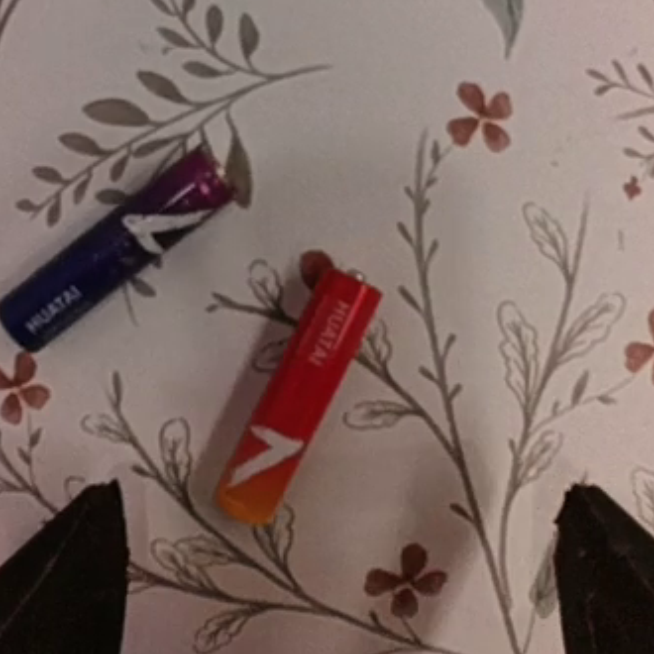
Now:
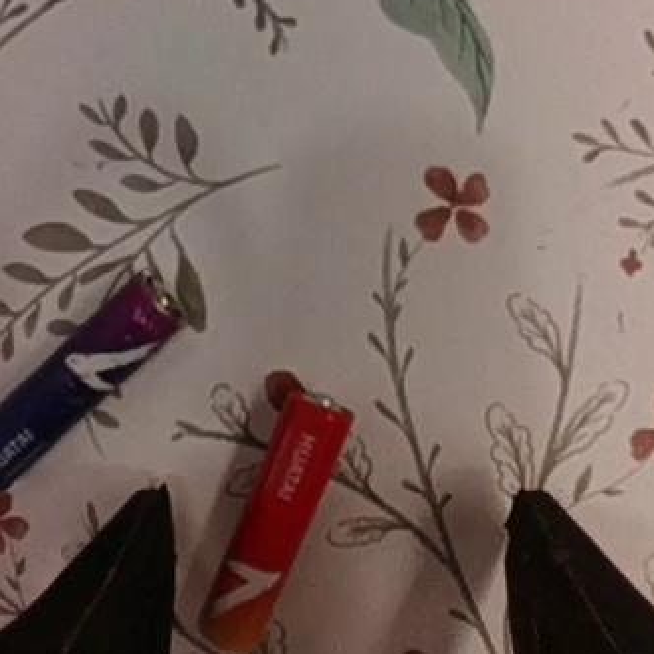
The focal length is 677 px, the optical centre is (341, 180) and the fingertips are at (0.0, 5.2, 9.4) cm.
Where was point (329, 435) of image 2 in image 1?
[361, 304]
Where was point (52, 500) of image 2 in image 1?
[78, 368]
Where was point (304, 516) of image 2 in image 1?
[329, 385]
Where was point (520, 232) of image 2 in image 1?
[537, 148]
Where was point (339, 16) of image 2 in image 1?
out of view
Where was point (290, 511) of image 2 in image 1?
[318, 377]
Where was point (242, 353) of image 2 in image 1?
[282, 231]
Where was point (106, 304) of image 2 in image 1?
[157, 177]
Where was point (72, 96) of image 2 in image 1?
out of view
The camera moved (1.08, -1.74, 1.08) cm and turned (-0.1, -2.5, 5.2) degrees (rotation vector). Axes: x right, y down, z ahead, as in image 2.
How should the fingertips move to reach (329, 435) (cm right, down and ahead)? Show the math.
Match in image 1: (361, 304)
Lens distortion: small
Corrected for the turn = (361, 304) rotated by (0.1, 2.5, -5.2) degrees = (402, 299)
Shift in y = 299 - 435 = -136 px
Pixels from centre = 299 - 180 = 119 px
Depth = (focal length × move down - pixels from centre × move ahead) / shift = (677 × (-1.74) - 119 × 1.08) / (-136) = (-1177.98 - 128.52) / (-136) = -1306.5 / (-136) = 9.6 cm
Right of the camera ≈ -0.2 cm
Down from the camera ≈ 3.8 cm
From the fingertips = (right, down, depth) - fingertips = (-0.2, 3.8, 9.6) - (0.0, 5.2, 9.4) = (-0.2, -1.4, 0.2) cm
Would the fingertips close on that exact spot? maybe
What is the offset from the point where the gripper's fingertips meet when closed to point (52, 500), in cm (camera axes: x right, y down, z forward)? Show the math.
Match in image 1: (78, 368)
Lens distortion: too large to triangulate
Depth by eye ≈ 9.5 cm
Right of the camera ≈ -4.7 cm
Down from the camera ≈ 5.2 cm
From the fingertips = (right, down, depth) - fingertips = (-4.7, 5.2, 9.5) - (0.0, 5.2, 9.4) = (-4.7, 0.0, 0.1) cm
Would the fingertips close on that exact spot? maybe
